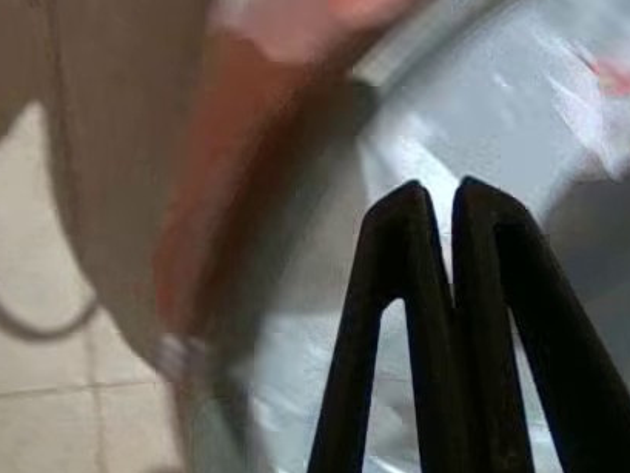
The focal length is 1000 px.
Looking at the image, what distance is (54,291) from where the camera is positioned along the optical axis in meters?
0.507

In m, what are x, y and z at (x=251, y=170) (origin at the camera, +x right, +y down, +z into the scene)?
(-0.012, -0.013, 0.201)

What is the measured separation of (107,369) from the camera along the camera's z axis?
0.522 m

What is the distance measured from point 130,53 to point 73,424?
0.195 m

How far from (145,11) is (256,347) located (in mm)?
311

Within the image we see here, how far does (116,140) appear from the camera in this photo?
493 mm

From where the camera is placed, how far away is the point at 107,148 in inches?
19.41

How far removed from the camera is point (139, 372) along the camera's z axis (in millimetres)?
526

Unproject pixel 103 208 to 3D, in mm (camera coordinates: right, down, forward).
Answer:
(-104, -14, 500)

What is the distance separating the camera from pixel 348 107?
0.197 meters

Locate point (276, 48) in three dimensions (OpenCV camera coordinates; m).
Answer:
(-0.008, -0.039, 0.207)

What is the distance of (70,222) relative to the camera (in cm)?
49.9

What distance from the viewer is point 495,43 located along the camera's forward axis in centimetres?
21.6

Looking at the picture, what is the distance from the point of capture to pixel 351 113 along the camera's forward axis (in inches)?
7.80
